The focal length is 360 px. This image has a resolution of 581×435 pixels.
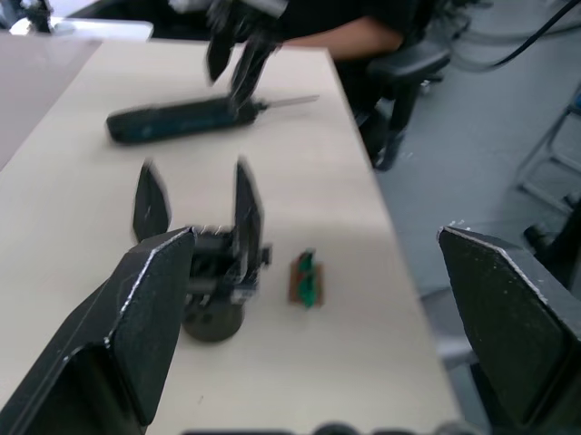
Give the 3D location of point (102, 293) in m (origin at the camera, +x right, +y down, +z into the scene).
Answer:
(-0.034, 0.014, 0.064)

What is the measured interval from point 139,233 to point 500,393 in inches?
6.86

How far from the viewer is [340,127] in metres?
0.46

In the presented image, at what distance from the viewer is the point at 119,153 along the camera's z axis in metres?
0.39

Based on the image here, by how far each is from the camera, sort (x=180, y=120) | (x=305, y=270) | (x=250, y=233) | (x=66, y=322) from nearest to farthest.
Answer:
(x=66, y=322) < (x=250, y=233) < (x=305, y=270) < (x=180, y=120)

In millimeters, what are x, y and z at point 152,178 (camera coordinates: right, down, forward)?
(-71, -19, 185)

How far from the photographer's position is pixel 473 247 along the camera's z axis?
82 mm

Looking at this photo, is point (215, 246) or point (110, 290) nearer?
point (110, 290)

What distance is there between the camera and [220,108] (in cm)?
41.0

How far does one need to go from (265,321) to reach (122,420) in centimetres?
20.7

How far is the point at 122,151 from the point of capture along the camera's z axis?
38.8 centimetres

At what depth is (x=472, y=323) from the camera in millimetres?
83

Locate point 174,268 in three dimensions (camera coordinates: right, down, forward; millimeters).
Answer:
(-27, 13, 83)

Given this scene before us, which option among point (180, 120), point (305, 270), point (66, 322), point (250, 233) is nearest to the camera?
point (66, 322)

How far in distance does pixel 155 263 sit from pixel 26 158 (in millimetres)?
394

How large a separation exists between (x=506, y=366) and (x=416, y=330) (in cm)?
21.0

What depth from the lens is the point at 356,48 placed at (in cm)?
80.5

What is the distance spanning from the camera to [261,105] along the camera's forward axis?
0.44 meters

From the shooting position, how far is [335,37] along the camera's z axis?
79.2 cm

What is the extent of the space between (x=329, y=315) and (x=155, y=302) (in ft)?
0.71

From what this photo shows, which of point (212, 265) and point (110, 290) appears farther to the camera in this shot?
point (212, 265)

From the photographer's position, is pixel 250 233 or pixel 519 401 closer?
pixel 519 401

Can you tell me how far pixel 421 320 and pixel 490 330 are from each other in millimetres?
214
